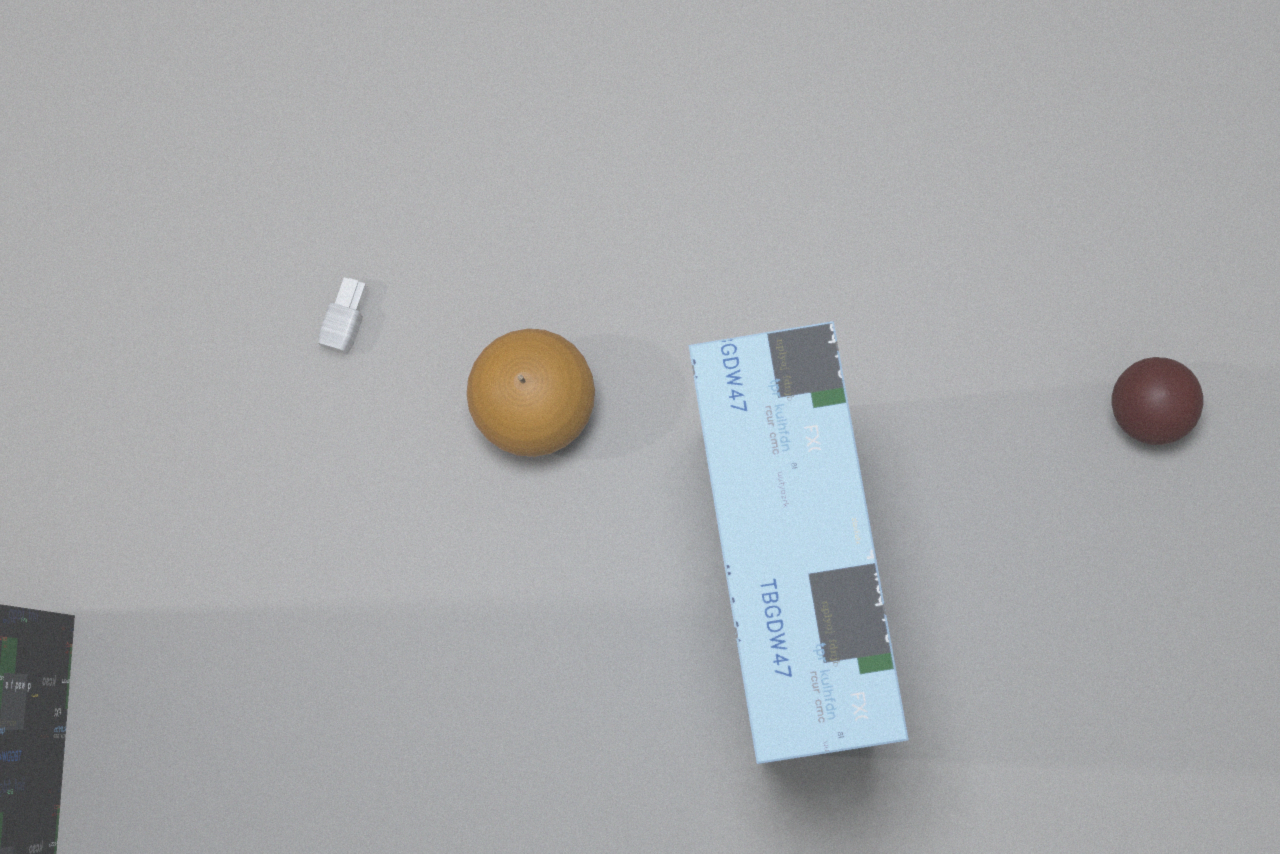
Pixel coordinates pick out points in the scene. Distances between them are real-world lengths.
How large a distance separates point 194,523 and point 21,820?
0.165 metres

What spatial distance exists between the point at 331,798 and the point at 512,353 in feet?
0.782

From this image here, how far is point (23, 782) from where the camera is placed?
81.3 centimetres

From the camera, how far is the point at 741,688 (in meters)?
0.845

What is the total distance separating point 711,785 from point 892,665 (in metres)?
0.217

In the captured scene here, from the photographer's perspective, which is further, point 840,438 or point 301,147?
point 301,147

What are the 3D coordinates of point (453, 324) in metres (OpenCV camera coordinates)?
(-0.096, -0.053, 0.885)

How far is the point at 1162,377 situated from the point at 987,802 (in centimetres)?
22.0

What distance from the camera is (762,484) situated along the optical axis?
663 millimetres

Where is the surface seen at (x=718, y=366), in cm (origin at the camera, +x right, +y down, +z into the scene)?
(3.1, -2.4, 67.1)

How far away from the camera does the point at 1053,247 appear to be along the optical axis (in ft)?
2.858

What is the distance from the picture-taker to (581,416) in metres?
0.832

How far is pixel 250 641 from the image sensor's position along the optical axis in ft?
2.836

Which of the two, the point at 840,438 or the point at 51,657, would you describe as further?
the point at 51,657

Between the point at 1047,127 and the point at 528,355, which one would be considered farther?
the point at 1047,127

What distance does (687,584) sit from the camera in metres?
0.855

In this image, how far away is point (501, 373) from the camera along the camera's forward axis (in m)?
0.821
